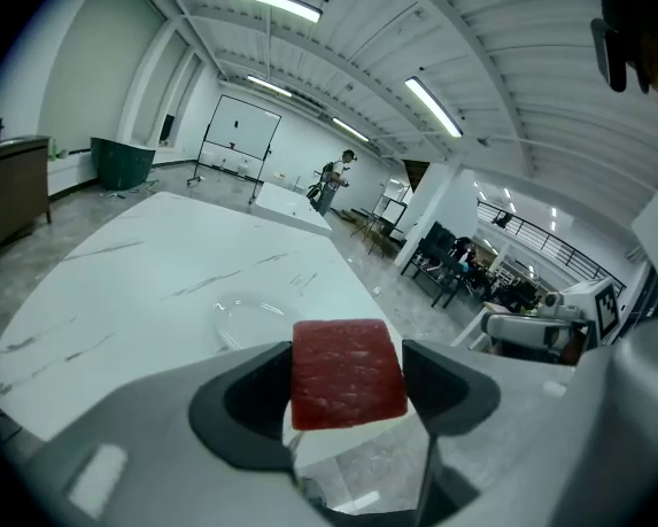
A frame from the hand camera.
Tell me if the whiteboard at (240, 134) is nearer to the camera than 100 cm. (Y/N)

N

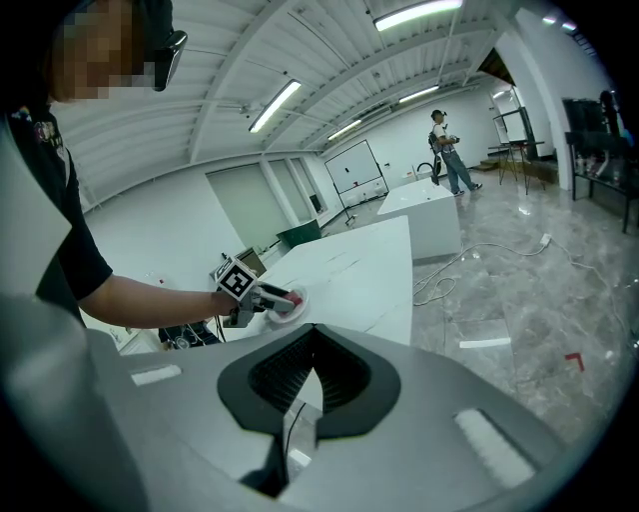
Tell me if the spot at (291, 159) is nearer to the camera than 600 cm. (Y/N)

Y

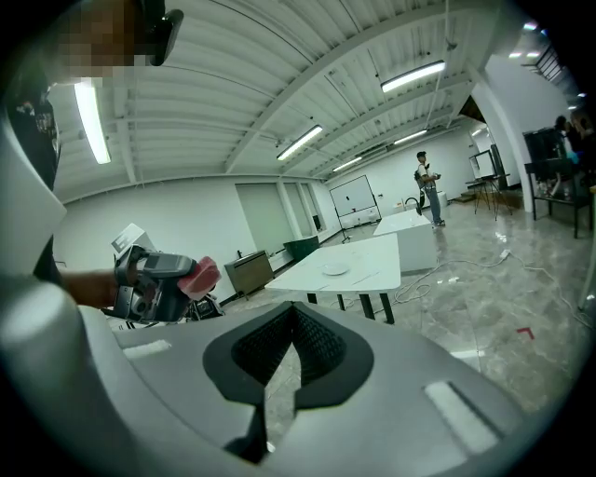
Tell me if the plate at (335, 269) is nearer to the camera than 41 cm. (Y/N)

N

